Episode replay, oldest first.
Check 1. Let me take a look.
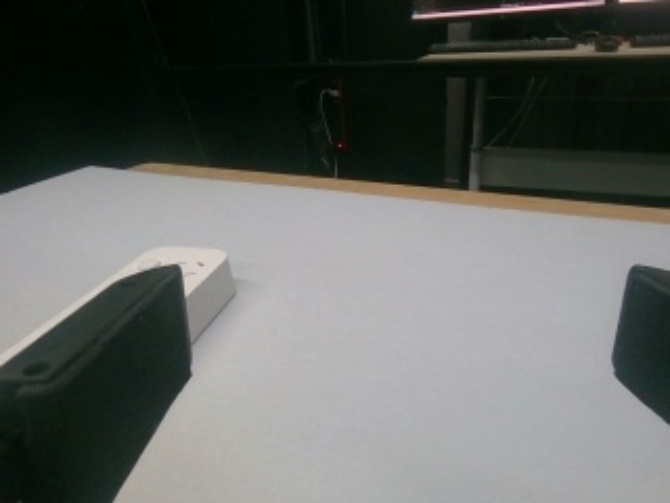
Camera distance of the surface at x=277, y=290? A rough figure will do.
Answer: 346mm
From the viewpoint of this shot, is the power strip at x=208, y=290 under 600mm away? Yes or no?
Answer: Yes
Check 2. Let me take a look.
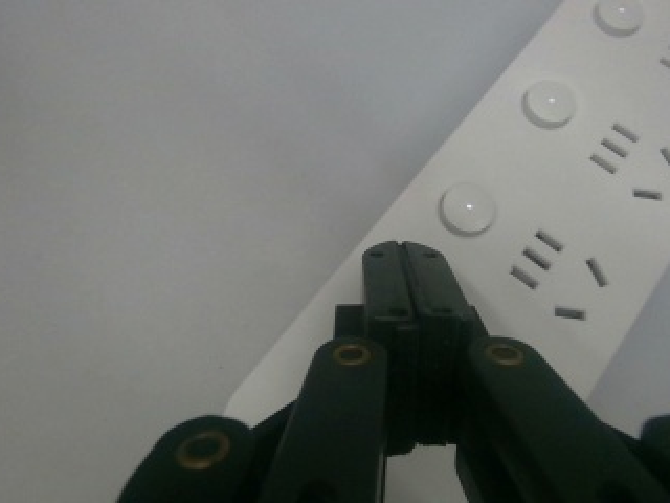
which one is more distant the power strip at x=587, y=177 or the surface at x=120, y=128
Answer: The surface at x=120, y=128
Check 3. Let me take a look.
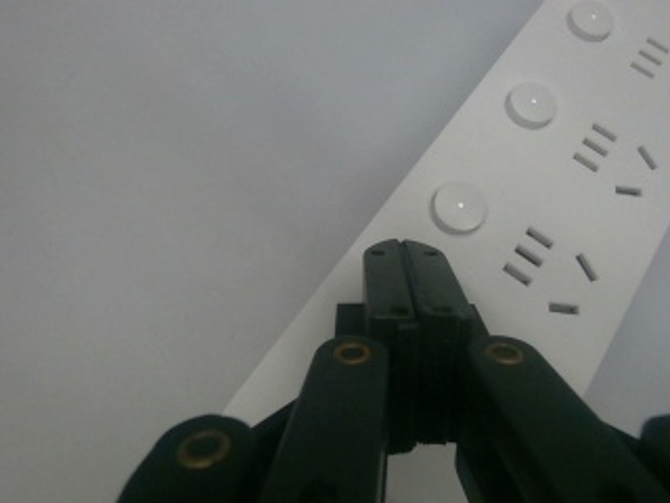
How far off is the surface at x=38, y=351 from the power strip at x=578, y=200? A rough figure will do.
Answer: 165mm
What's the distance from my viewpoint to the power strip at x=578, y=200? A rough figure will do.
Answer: 129mm
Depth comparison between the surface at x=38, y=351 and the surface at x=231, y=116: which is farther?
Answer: The surface at x=231, y=116
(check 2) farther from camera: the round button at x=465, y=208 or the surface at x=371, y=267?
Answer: The round button at x=465, y=208
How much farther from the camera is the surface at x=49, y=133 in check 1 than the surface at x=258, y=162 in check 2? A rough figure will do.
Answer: 1106mm
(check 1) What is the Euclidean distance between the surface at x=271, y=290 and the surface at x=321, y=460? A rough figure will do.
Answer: 159mm
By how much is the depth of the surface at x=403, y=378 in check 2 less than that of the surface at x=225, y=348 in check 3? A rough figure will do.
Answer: 66mm
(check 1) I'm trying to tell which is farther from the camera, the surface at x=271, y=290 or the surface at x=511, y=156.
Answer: The surface at x=511, y=156
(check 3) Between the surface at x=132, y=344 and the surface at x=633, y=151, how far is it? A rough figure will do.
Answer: 163mm
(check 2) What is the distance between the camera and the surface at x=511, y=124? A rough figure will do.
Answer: 135mm
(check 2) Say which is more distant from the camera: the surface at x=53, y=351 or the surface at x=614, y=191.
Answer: The surface at x=53, y=351
